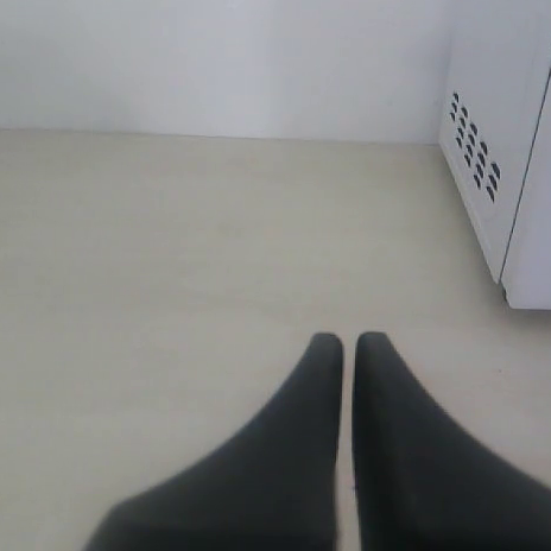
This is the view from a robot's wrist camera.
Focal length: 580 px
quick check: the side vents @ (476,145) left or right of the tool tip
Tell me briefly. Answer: Looks like right.
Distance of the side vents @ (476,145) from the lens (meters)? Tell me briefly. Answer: Looks like 0.494 m.
